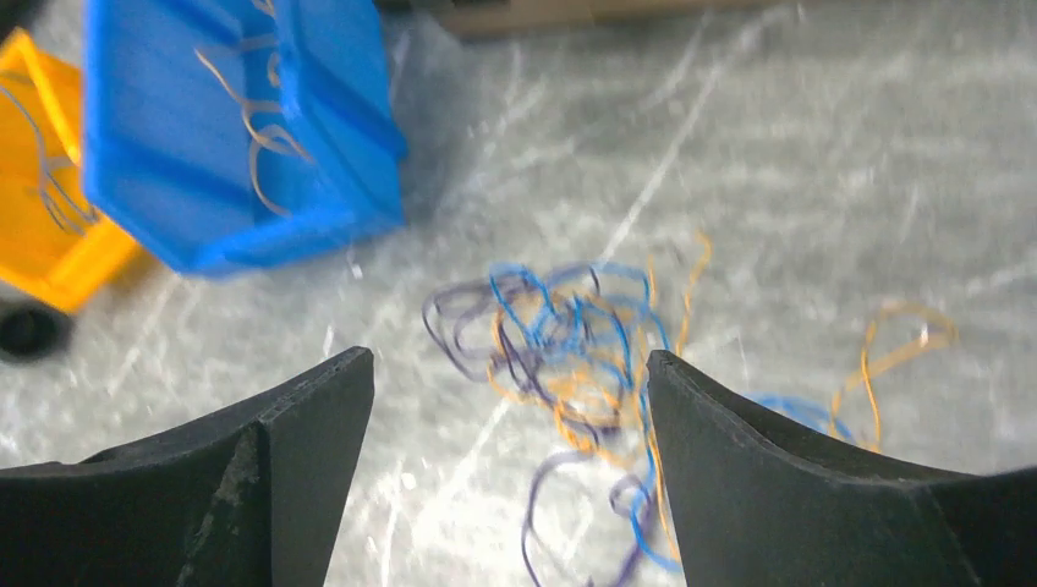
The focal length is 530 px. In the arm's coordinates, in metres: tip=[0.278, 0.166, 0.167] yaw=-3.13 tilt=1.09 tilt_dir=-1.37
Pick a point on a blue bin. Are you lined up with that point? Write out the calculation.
Blue bin: pixel (166, 168)
Going straight down, the gripper lands at: (615, 374)
Error right in the picture ≈ -0.272 m
Error up in the picture ≈ 0.131 m
Picture right, in the arm's axes = (cos(yaw), sin(yaw)) = (cos(-3.13), sin(-3.13)) = (-1.000, -0.012)
Picture up, in the arm's axes = (-sin(yaw), cos(yaw)) = (0.012, -1.000)
Move = error right × picture right + error up × picture up = -0.272 × (-1.000, -0.012) + 0.131 × (0.012, -1.000) = (0.274, -0.128) m
Target = tip + move = (0.278, 0.166) + (0.274, -0.128) = (0.552, 0.038) m
Length of the move = √(0.274² + (-0.128)²) = 0.302 m
Lined up (within 0.02 m)? 0.302 ≥ 0.02, so no
